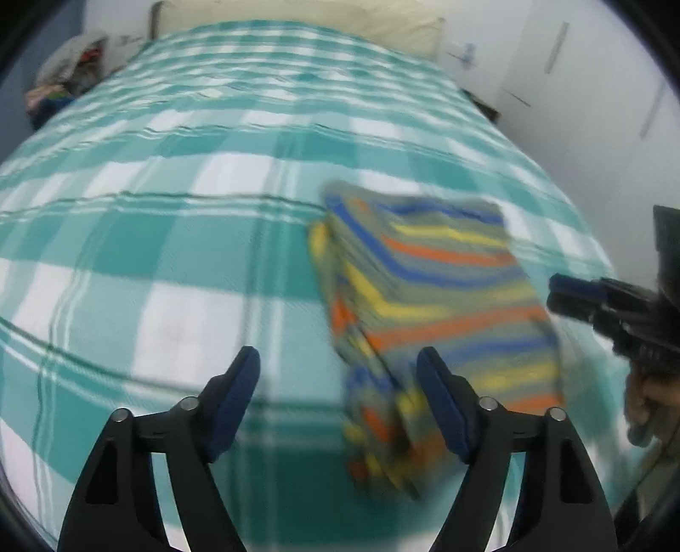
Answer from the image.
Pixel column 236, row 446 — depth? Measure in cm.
around 11.7 cm
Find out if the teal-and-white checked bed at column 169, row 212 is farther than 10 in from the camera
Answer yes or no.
no
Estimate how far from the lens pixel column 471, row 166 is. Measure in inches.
around 13.7 in
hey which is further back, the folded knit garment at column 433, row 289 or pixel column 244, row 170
pixel column 244, row 170
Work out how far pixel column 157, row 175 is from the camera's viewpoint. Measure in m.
around 0.218 m
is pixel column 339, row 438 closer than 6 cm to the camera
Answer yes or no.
no
